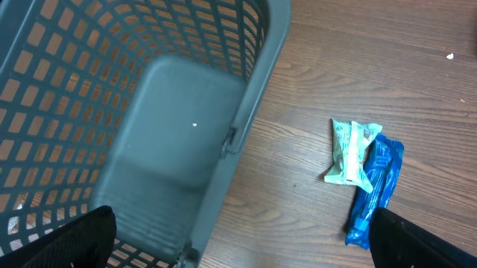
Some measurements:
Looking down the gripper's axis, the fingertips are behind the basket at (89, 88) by 297 mm.
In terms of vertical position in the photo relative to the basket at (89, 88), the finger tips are further down.
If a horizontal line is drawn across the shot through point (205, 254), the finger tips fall above it.
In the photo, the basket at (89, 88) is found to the left of the gripper.
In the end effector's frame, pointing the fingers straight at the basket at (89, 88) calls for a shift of 235 mm to the left and 29 mm down.
